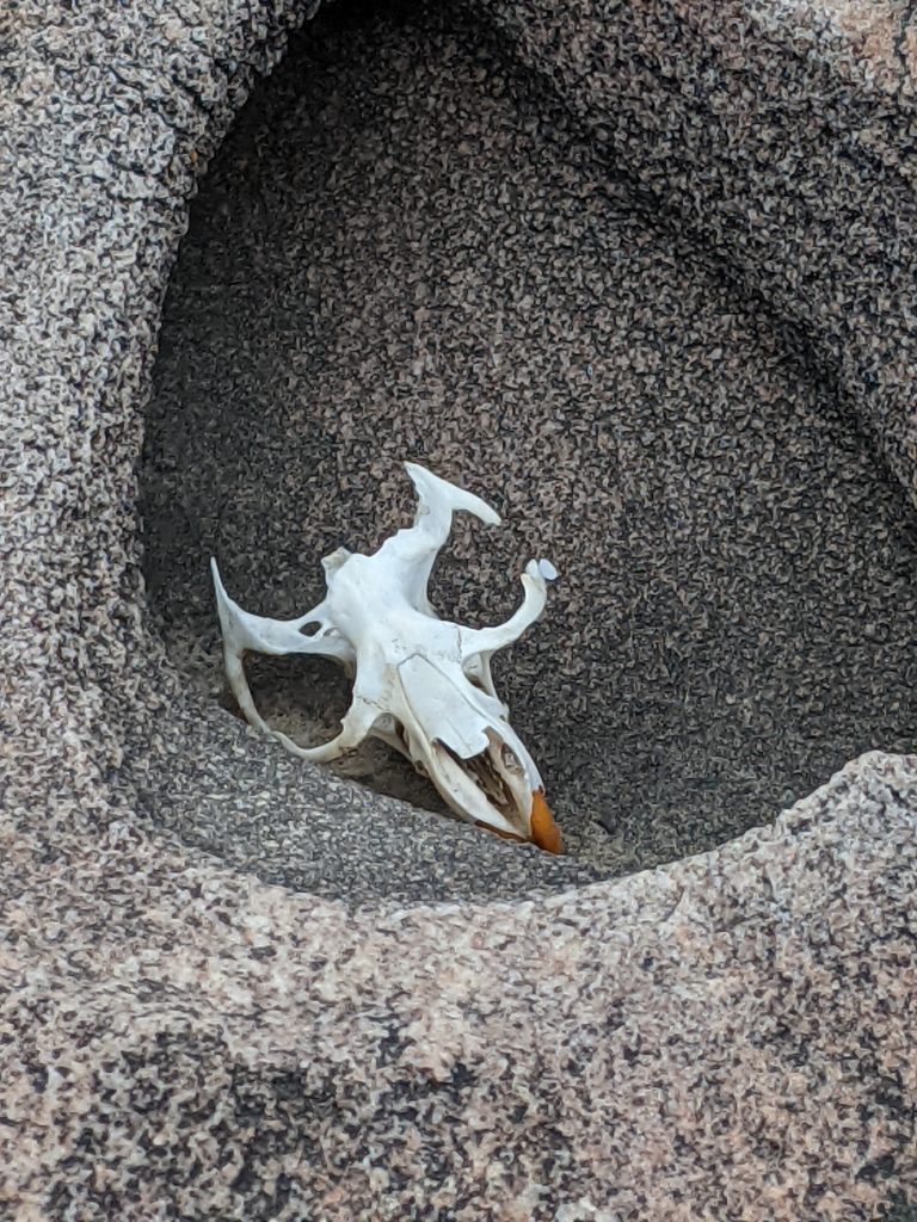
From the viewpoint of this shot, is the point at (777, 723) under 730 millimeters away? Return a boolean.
true
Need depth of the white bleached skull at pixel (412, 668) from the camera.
14.7 inches
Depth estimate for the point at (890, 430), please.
15.0 inches
